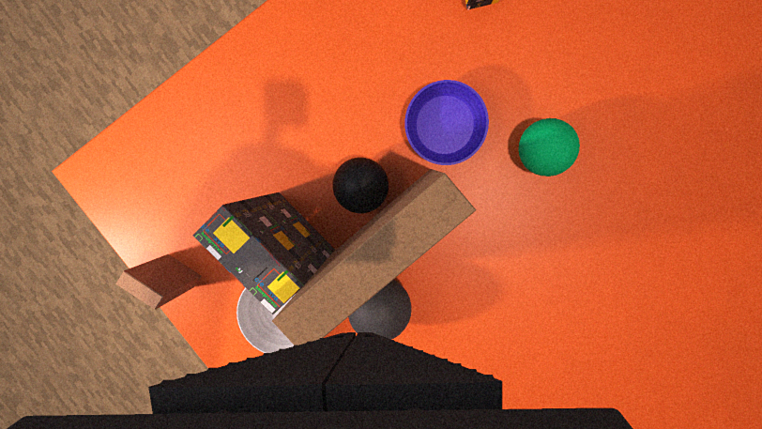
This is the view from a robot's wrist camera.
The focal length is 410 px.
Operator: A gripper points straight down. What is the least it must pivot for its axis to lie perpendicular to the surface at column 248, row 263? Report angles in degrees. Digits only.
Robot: 0
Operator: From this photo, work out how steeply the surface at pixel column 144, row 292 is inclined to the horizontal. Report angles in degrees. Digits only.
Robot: 1
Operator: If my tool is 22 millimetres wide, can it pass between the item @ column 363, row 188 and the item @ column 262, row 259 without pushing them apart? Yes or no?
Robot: Yes
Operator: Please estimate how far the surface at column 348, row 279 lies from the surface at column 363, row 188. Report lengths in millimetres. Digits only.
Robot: 141
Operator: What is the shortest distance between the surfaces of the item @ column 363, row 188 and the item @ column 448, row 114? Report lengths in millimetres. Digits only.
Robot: 36
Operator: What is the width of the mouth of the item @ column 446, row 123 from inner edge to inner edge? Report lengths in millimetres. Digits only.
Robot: 79
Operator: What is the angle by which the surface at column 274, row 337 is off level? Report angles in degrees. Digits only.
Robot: 45
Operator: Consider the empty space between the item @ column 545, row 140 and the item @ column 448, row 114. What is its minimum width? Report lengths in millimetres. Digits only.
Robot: 33
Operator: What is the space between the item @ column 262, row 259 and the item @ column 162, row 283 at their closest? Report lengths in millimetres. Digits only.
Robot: 97
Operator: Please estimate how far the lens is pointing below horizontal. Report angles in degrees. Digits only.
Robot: 82
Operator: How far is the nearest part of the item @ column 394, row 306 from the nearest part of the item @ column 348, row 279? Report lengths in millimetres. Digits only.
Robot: 11
